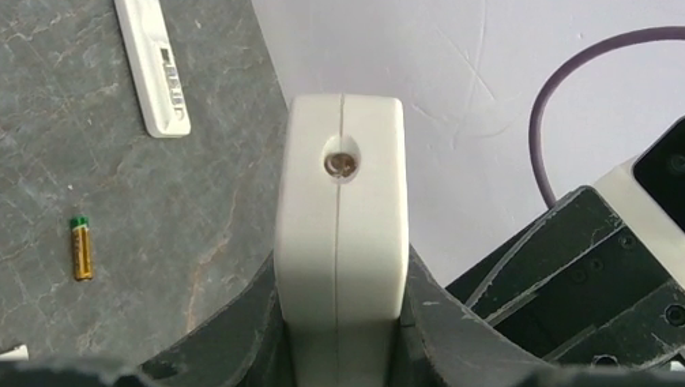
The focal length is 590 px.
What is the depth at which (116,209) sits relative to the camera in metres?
0.442

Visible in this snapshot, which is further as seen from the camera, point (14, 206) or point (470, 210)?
point (470, 210)

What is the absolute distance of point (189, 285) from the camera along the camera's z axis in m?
0.501

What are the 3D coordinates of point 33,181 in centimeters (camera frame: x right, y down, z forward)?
(-19.9, -0.8, 37.9)

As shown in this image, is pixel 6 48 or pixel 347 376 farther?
pixel 6 48

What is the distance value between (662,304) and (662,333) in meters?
0.010

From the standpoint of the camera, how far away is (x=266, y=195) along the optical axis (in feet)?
2.158

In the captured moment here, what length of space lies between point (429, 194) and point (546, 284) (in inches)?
22.33

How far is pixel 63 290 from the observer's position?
1.252ft

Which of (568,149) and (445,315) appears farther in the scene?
(568,149)

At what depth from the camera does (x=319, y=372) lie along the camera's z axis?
11.3 centimetres

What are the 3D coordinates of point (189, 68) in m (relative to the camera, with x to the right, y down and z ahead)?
(-0.149, -0.122, 0.575)

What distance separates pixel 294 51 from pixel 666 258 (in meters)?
0.617

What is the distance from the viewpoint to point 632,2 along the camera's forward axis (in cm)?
65.3

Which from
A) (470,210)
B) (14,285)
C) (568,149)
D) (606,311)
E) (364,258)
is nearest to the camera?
(364,258)

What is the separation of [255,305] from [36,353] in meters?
0.314

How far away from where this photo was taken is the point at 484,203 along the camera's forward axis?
0.766 meters

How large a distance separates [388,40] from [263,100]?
17.6 cm

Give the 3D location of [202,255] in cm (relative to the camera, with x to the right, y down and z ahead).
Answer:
(-12.5, 5.5, 52.7)

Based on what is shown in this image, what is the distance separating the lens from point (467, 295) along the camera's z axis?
23.5 centimetres

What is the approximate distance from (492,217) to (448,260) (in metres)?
0.087

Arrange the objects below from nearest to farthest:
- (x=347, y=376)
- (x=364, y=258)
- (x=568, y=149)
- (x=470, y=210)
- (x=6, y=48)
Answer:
(x=364, y=258), (x=347, y=376), (x=6, y=48), (x=568, y=149), (x=470, y=210)

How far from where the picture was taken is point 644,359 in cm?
20.3
